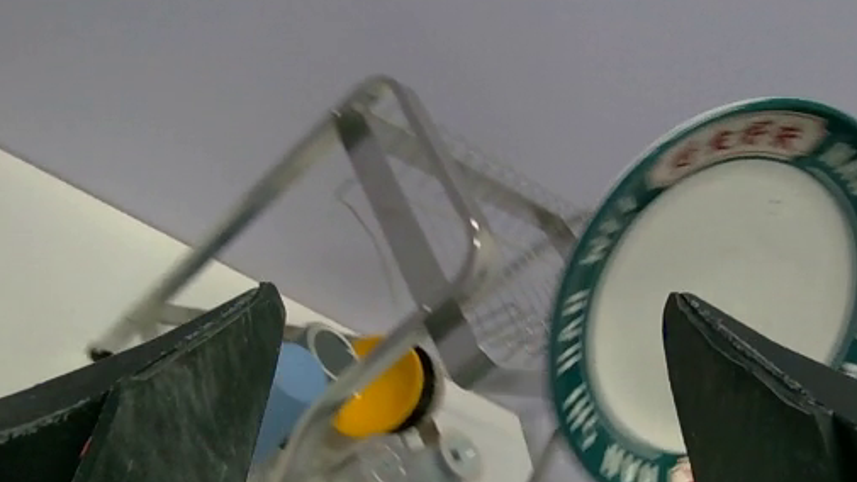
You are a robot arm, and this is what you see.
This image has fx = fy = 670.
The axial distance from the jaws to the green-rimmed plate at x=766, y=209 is 12 cm.
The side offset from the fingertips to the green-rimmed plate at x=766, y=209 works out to 13 cm right.
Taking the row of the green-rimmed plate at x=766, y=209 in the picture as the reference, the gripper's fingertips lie below it.
